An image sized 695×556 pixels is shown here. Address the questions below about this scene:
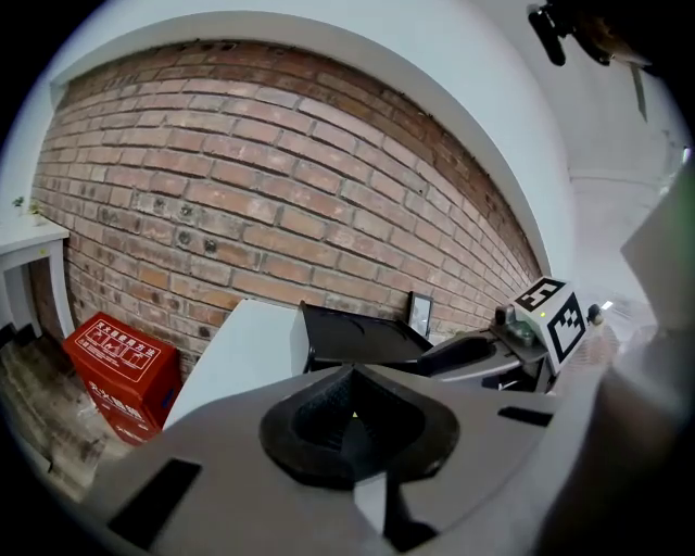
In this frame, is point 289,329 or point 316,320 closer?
point 316,320

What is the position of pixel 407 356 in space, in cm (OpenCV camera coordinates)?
(9.5, 12.6, 24.3)

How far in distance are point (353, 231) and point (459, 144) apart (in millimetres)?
537

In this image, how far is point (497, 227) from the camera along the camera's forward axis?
23.31 inches

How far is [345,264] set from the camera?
425 millimetres

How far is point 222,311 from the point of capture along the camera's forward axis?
0.356 m

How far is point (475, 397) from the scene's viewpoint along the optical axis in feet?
0.161

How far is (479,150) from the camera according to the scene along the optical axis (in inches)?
14.77

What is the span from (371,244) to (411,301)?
224 mm

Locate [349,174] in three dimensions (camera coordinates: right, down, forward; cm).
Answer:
(0.0, -26.1, 36.6)

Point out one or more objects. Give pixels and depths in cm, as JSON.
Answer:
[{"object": "box", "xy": [359, 338], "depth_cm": 25.3}]

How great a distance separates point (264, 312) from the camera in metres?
0.348

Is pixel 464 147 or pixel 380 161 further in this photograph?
pixel 464 147

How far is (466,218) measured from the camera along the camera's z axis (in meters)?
0.516

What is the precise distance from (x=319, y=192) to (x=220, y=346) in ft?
1.211

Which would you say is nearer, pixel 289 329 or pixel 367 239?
pixel 289 329

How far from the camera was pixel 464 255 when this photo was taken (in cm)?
55.6

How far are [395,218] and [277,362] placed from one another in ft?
1.434
